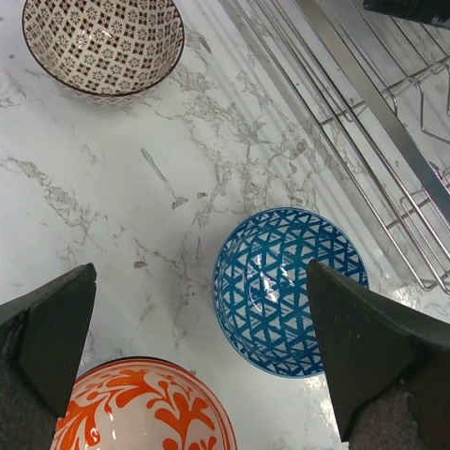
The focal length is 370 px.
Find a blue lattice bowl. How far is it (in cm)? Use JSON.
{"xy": [260, 274], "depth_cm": 30.4}
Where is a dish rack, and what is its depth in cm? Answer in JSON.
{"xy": [397, 94], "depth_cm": 38.7}
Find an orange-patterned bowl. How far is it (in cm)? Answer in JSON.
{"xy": [133, 403], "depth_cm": 24.3}
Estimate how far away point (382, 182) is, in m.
0.36
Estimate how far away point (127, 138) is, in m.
0.32
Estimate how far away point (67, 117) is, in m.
0.31
